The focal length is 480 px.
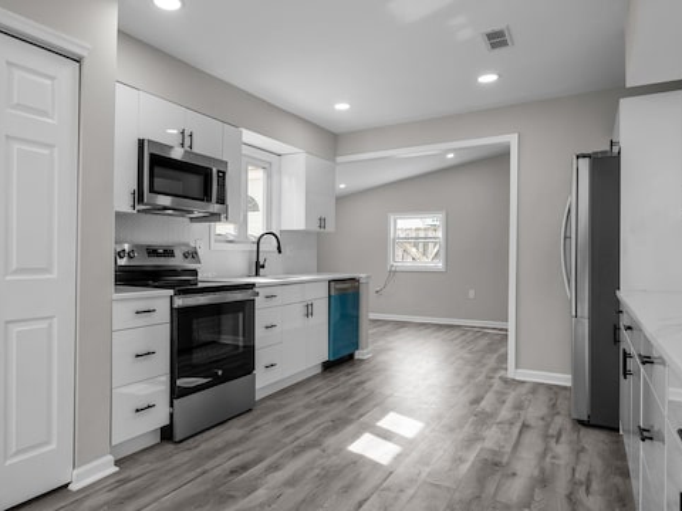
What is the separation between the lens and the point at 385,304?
849 centimetres

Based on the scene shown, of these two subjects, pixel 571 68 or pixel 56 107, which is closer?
pixel 56 107

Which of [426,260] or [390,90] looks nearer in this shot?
[390,90]

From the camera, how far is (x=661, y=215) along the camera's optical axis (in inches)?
120

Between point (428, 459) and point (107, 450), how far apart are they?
65.2 inches

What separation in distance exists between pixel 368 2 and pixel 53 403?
8.46 feet

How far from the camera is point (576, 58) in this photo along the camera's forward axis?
3494mm

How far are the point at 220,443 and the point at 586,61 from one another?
3529 mm

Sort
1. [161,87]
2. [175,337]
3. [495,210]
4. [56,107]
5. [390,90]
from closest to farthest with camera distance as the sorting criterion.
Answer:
[56,107] → [175,337] → [161,87] → [390,90] → [495,210]

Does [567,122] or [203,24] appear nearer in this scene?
[203,24]

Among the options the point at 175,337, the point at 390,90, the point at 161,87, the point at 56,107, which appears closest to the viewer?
the point at 56,107

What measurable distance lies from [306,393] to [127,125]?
234 centimetres

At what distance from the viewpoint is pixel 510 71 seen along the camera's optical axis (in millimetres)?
3721

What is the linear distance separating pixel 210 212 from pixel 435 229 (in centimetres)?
549

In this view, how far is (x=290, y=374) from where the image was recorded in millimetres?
3940

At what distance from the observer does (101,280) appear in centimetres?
229

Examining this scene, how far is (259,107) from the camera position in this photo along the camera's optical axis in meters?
4.20

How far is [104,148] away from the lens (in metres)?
2.29

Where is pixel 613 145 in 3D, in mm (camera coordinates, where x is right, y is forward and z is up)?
(1798, 3352, 732)

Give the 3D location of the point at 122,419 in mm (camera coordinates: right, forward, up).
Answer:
(-1131, 2422, -850)

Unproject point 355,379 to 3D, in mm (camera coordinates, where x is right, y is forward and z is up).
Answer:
(123, 4260, -1092)

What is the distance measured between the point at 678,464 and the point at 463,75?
3214mm

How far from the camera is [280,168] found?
16.1ft
